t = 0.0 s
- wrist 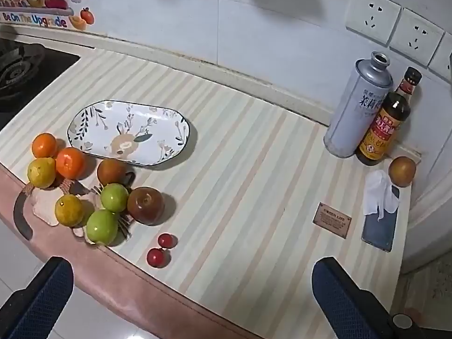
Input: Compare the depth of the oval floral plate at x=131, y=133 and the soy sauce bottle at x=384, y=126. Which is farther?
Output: The oval floral plate
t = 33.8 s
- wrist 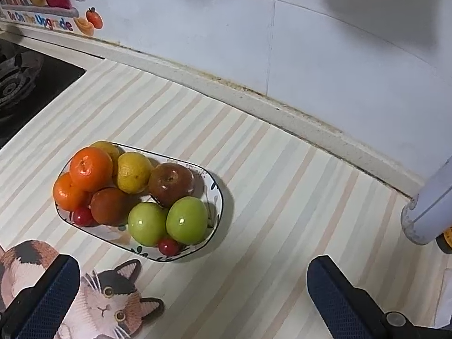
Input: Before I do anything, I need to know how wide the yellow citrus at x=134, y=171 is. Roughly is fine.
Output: Approx. 5 centimeters
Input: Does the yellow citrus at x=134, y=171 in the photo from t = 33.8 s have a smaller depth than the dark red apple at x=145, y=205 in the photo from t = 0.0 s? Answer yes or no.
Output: Yes
